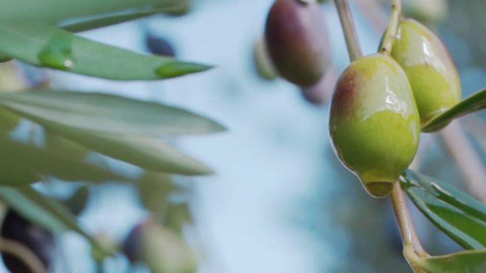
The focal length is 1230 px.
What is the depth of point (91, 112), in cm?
24.5
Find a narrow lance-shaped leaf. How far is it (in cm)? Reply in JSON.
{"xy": [72, 50], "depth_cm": 20.4}
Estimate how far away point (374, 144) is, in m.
0.206
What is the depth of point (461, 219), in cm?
22.2
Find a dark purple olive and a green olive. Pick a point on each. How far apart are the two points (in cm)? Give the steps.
Dark purple olive: at (298, 41), depth ≈ 26.9 cm
Green olive: at (375, 122), depth ≈ 20.7 cm
Gap across the image ≈ 2.2 cm
Depth gap = 26.9 − 20.7 = 6.2 cm
Total distance = √(gap across the image² + depth gap²) = √(2.2² + 6.2²) = 6.6 cm
